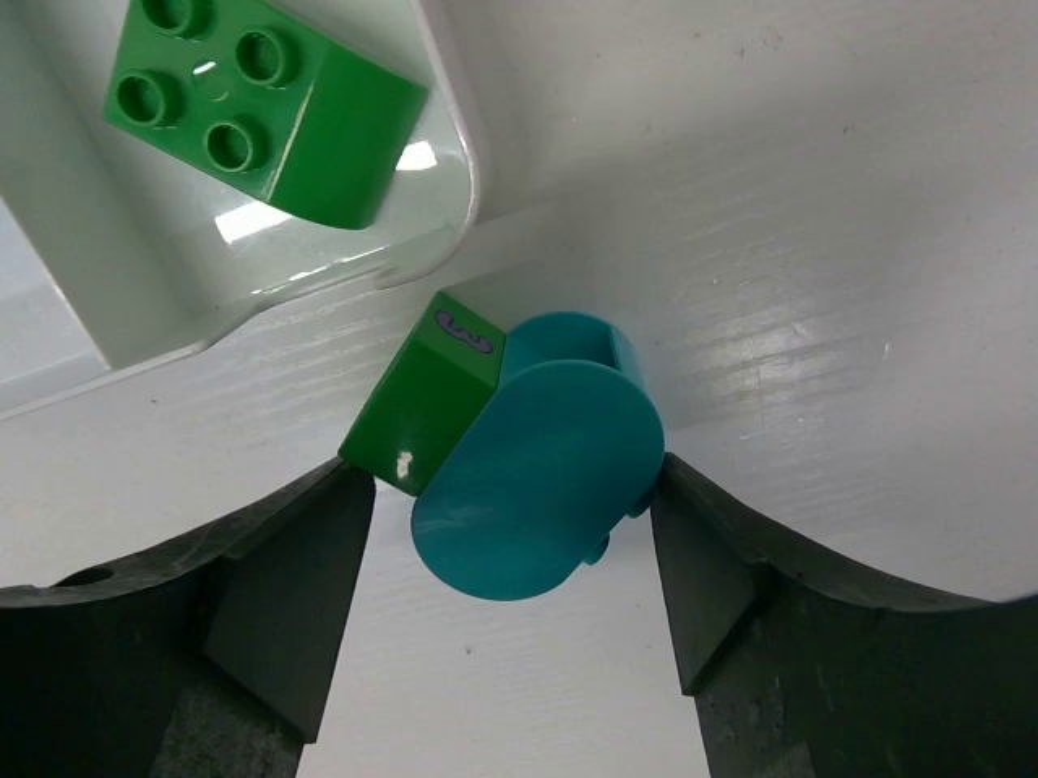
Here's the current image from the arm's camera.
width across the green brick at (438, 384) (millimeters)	19
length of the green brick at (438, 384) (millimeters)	41
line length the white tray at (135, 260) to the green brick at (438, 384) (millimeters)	74
